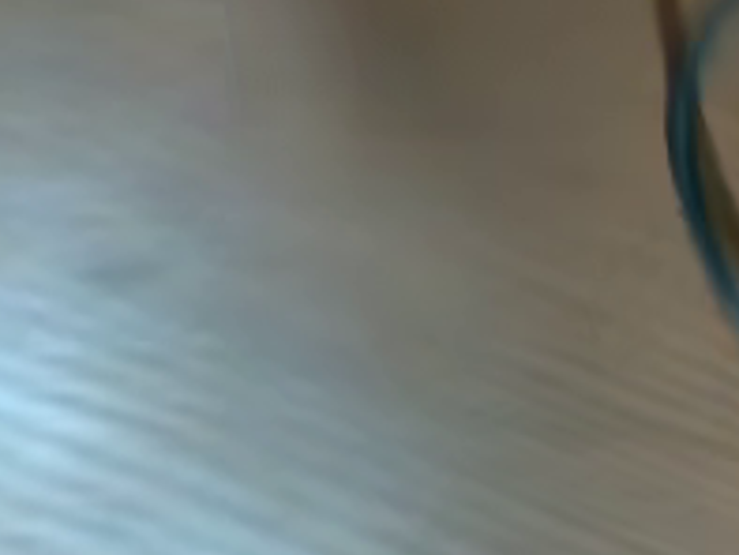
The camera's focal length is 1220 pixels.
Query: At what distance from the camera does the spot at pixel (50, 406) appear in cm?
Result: 21.9
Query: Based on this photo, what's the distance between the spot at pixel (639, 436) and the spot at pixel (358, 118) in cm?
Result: 8.1
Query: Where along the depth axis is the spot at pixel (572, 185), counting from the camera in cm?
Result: 21.9
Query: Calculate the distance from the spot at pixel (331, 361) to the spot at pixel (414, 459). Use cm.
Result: 2.5
